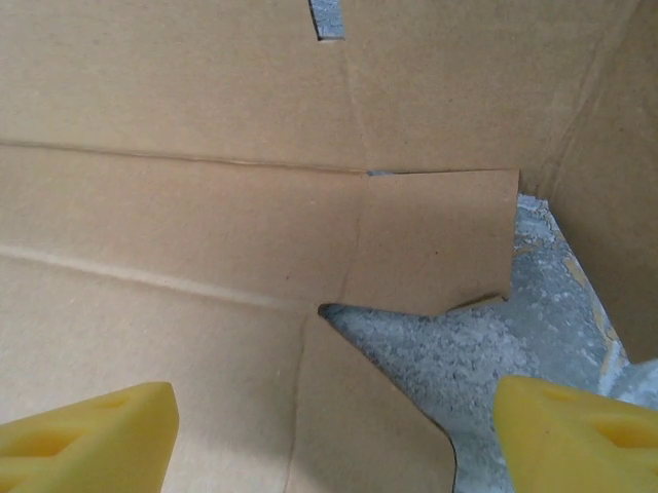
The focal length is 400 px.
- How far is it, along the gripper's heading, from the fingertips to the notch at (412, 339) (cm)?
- approx. 3.6 cm
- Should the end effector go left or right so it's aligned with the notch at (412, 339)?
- right
